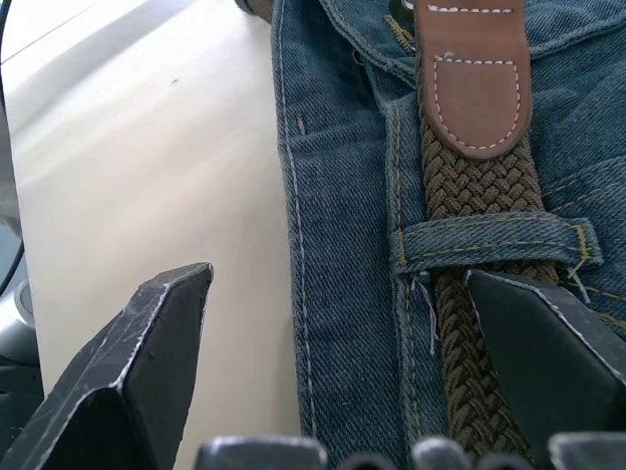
[request] From where this photo was taken, how far away is the point at (x=308, y=399)? Give it in cm. Just the number.
[reply] 9.7
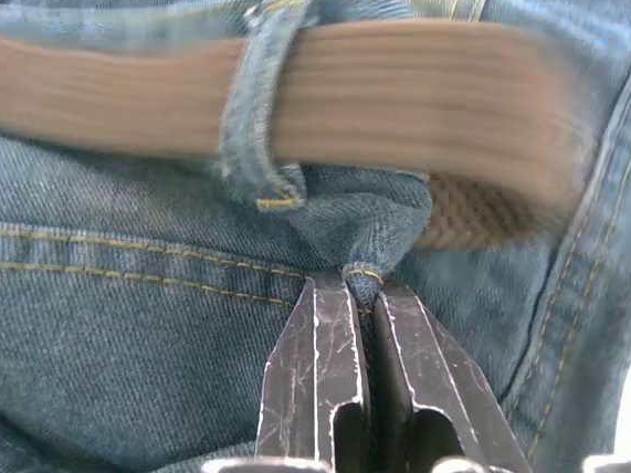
[request] From where this photo was taken, how far away is the point at (x=490, y=315)? Give it in cm. Just the number.
[reply] 11.0
